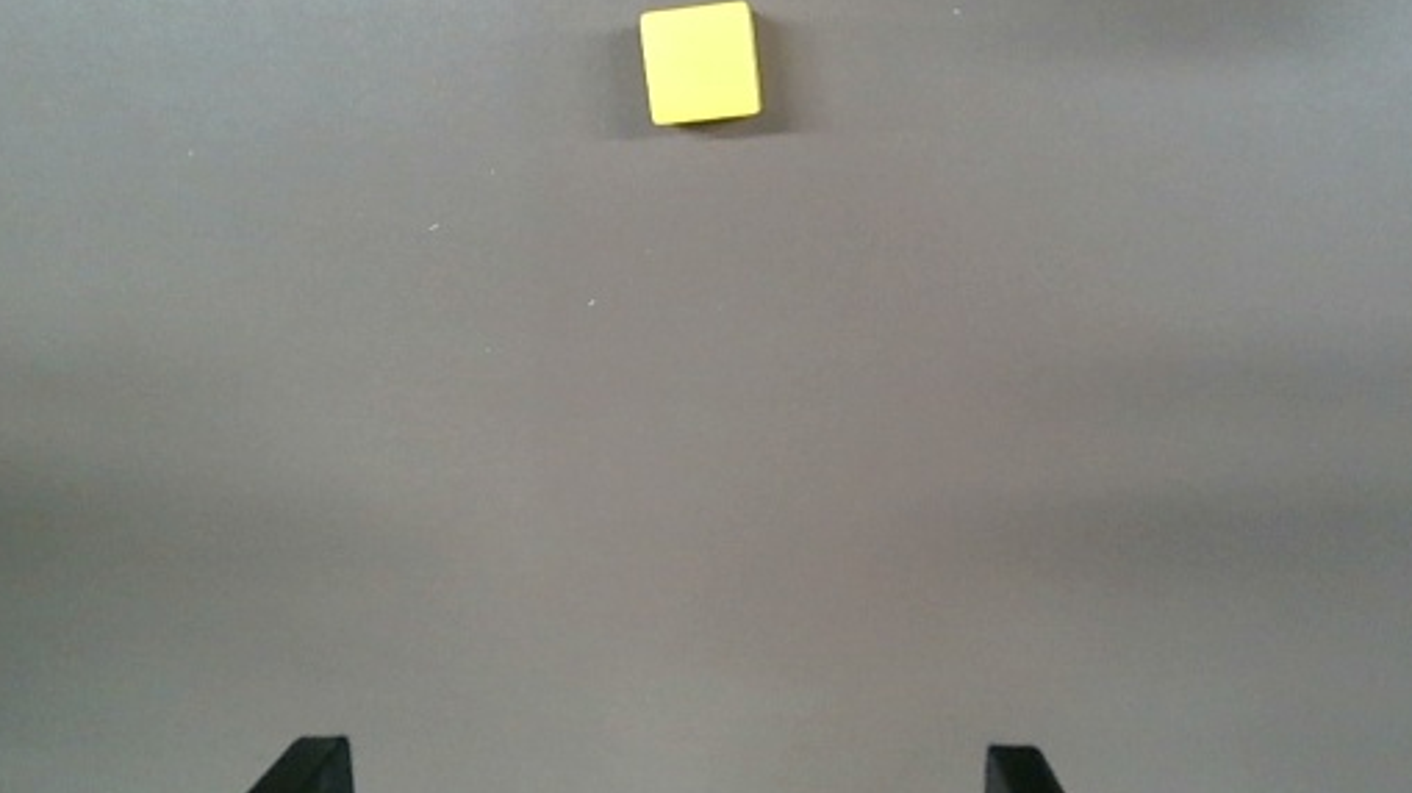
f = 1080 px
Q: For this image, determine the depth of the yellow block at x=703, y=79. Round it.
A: 0.49 meters
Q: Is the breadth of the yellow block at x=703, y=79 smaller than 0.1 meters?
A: yes
